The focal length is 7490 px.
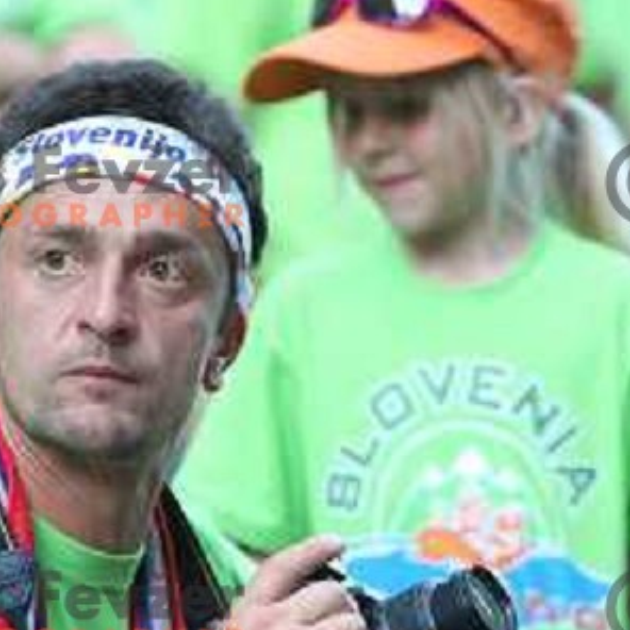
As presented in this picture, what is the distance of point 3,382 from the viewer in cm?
843

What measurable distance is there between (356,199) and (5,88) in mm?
444

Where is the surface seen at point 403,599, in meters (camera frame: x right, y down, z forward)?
(0.10, 0.32, 8.38)

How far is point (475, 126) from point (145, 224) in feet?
2.46

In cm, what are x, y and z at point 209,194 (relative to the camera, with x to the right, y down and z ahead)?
(-12, -14, 846)

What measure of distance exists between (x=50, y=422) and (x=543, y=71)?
1.01 metres

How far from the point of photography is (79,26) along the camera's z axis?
29.6 feet

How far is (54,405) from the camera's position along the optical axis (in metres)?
8.34

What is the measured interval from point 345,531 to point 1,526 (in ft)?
2.05

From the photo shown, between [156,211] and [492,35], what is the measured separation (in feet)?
2.40

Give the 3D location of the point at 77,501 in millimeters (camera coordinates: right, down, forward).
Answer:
(-267, 209, 8409)

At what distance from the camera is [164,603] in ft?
27.8

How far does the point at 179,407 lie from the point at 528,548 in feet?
1.94

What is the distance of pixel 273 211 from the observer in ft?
29.1

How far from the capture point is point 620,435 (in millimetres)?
8934

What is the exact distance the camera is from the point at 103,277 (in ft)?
27.3

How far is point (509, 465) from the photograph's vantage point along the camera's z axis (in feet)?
29.1

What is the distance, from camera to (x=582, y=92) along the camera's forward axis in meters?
9.18
